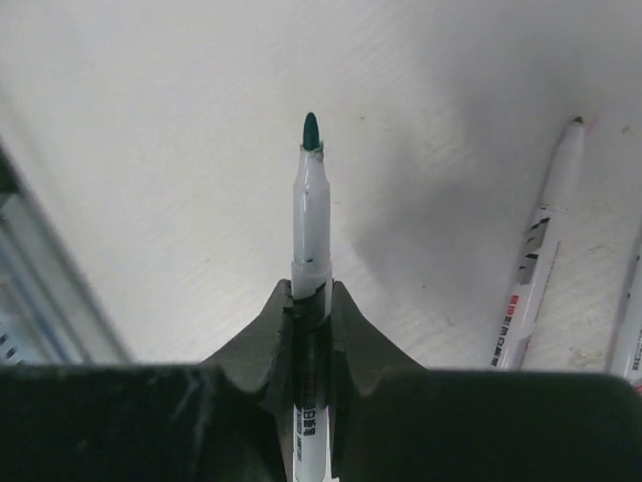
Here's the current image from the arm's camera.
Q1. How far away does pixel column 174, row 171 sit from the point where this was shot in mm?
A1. about 208 mm

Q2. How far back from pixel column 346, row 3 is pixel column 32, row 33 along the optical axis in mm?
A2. about 62 mm

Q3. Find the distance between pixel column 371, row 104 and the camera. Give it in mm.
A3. about 166 mm

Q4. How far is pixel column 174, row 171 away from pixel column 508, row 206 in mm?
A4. about 150 mm

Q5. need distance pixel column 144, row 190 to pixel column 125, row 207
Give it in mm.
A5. about 17 mm

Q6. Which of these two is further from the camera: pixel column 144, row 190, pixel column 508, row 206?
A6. pixel column 144, row 190

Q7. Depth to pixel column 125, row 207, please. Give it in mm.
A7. about 224 mm

